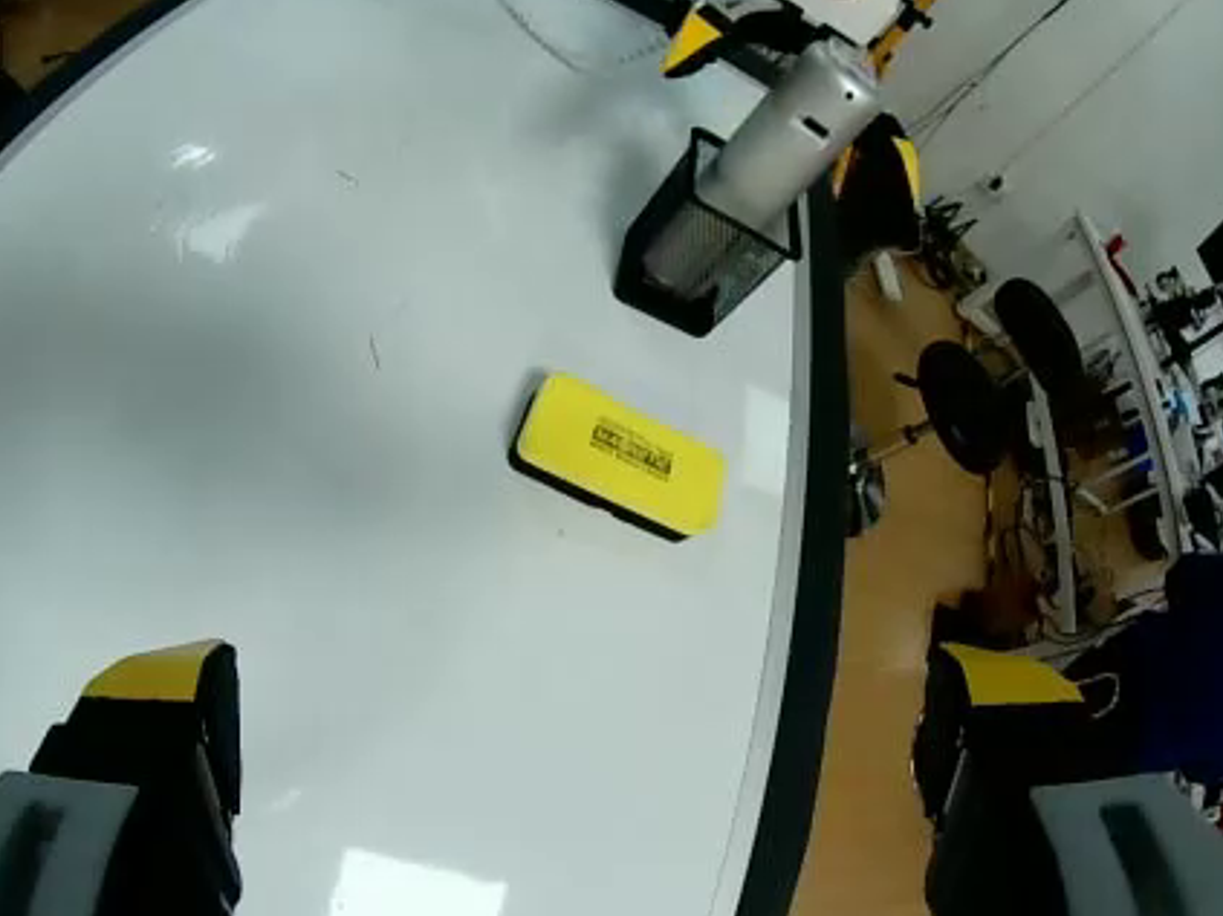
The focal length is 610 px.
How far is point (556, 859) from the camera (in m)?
0.221
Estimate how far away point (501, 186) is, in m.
0.391
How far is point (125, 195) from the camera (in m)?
0.274
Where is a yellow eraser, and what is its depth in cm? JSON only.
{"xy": [597, 449], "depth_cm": 30.4}
